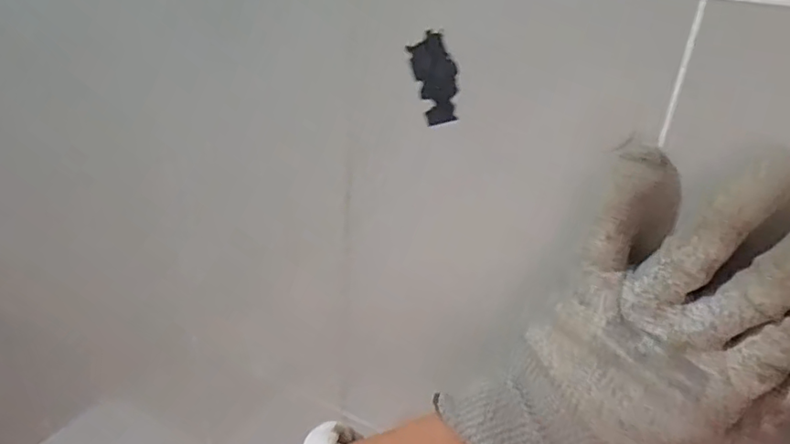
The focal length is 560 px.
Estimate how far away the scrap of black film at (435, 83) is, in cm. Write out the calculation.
Edge pixels: (426, 30), (452, 121)
True size ≈ 4.5 cm
Size in the image = √((452 - 426)² + (121 - 30)²) = 95 px
Depth = focal length · true size / size in the image = 560 · 4.5 / 95 = 26.5 cm
